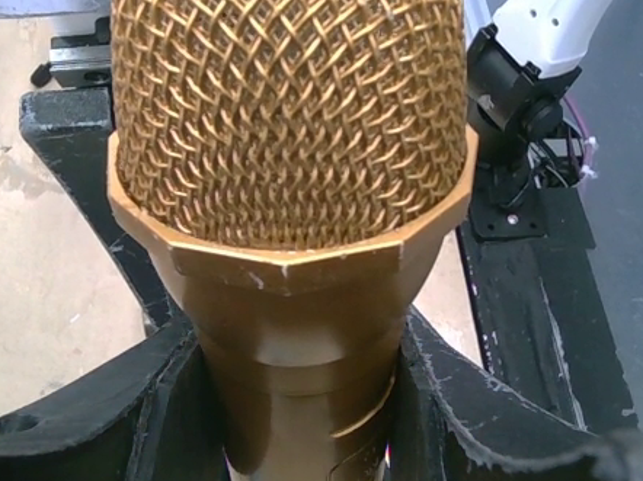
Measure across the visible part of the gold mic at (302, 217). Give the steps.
True span ≈ 4.3 cm
Opposite edges: (117, 217), (461, 217)
Apparent span = 461 - 117 = 344 px
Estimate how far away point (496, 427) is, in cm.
7.4
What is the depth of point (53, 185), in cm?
54.8
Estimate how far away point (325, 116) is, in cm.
6.9
